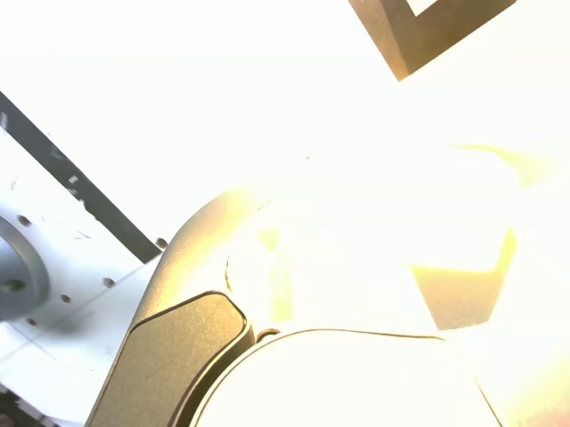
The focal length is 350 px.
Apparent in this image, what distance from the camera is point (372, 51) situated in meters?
0.144

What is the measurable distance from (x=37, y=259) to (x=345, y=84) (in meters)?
0.245

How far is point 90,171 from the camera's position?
20.5 cm

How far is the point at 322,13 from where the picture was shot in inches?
5.57

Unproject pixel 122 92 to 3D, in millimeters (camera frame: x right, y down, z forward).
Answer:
(-82, -62, 176)

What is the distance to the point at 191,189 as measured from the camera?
19.6 cm

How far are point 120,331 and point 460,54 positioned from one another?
0.952 feet

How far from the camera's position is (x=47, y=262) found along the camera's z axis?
25.3 centimetres

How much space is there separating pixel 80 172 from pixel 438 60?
200 millimetres

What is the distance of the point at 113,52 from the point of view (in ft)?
0.550

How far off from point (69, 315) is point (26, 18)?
21.5cm

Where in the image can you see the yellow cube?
(463, 294)

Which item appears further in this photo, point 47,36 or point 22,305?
point 22,305

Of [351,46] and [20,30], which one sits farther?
[20,30]

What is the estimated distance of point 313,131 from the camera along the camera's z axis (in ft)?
0.544

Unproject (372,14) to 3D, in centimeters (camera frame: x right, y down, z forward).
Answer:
(3.6, -8.0, 13.8)

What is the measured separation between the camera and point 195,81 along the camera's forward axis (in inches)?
6.54

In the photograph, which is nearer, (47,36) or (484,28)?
(484,28)
